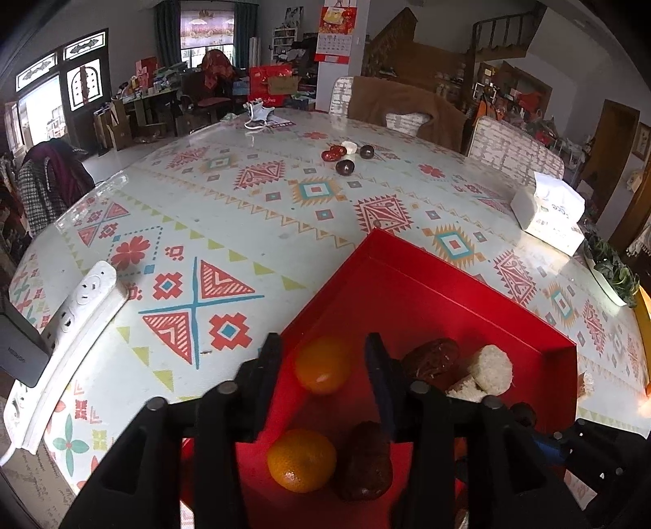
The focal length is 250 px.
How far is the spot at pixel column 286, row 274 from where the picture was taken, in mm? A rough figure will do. The camera is 205 mm from the spot at pixel column 286, row 274.
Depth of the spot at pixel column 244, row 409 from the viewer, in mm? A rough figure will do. Estimated at 71 mm.
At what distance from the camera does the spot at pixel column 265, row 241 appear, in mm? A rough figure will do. Close to 230 mm.
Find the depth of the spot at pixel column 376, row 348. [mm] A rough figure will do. Maybe 100 mm.
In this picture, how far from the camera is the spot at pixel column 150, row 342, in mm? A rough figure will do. It's roughly 150 mm from the lens.
